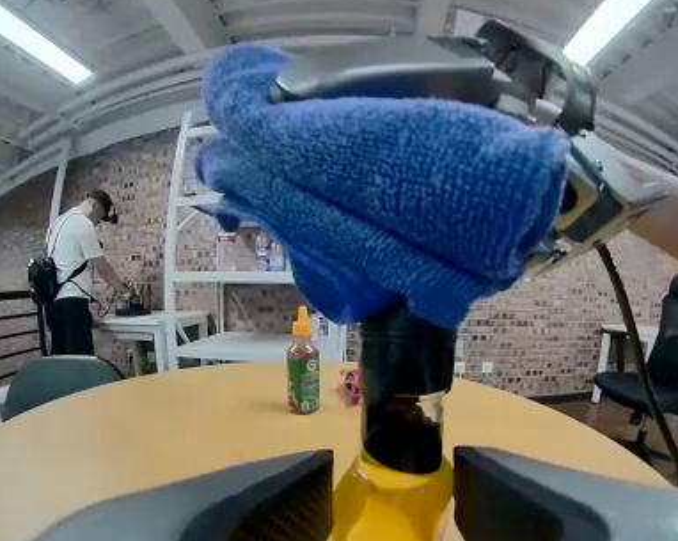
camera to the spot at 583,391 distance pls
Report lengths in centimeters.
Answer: 167.4
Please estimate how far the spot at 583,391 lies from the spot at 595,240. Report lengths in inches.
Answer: 112.2
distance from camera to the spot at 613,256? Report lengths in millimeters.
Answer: 1746
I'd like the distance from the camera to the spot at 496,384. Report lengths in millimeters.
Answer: 1801
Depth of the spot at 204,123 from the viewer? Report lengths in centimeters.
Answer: 223.9
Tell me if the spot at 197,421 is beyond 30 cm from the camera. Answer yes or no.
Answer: Yes
